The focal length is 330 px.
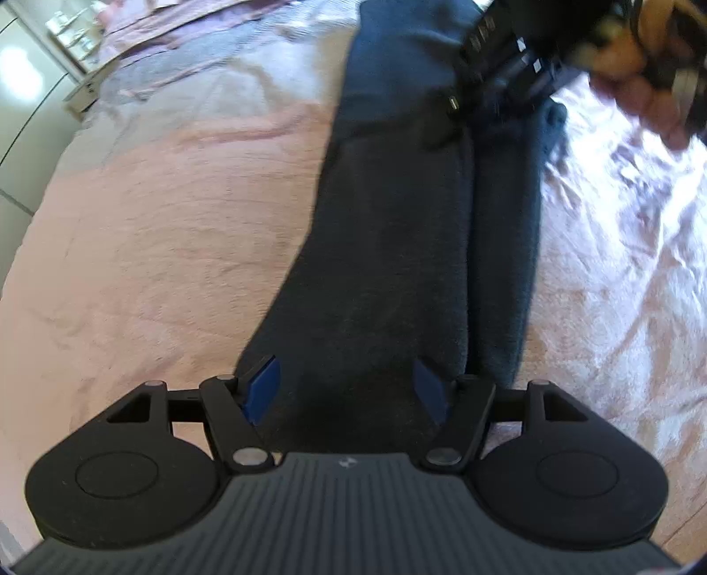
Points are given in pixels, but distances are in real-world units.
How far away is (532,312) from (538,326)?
0.010 meters

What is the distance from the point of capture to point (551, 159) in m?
0.214

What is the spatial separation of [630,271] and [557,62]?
0.153 metres

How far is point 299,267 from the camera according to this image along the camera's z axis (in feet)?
0.811

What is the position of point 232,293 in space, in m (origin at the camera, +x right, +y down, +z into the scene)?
(-0.107, 0.000, 0.278)

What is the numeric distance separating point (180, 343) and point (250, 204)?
152 millimetres

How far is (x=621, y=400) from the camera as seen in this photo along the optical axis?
0.149 metres

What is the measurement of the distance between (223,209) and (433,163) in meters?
0.217

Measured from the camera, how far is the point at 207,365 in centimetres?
26.1

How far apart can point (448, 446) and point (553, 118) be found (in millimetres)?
274

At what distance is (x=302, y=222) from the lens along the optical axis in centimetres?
28.5

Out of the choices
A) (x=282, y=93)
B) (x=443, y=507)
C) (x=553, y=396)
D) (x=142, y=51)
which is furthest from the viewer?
(x=142, y=51)

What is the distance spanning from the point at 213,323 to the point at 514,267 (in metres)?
0.245

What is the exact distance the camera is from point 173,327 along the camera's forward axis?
0.288 metres

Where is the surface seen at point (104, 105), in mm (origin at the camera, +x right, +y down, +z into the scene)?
(-702, -529, 611)

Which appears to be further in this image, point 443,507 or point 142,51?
point 142,51

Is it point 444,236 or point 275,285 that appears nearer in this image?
point 444,236

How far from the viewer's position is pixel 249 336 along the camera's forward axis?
0.846 feet

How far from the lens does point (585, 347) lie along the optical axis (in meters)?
0.171

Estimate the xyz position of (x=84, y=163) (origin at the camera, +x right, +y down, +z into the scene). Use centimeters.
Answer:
(-66.8, -32.1, 56.5)

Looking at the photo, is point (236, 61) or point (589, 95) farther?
point (236, 61)

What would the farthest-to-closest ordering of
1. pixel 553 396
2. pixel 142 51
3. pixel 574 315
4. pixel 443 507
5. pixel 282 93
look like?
pixel 142 51 → pixel 282 93 → pixel 574 315 → pixel 553 396 → pixel 443 507

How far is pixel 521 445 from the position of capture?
6.1 centimetres
